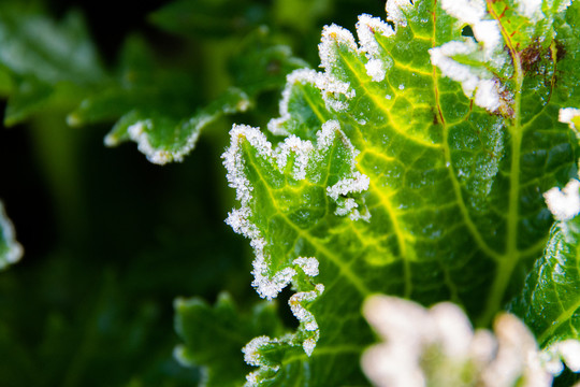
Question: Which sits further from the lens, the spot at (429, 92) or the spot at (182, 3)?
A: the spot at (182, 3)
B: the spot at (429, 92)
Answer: A: the spot at (182, 3)

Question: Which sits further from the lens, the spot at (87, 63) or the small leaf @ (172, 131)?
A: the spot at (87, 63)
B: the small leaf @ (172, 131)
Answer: A: the spot at (87, 63)

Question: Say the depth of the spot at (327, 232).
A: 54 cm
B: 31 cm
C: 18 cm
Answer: C: 18 cm

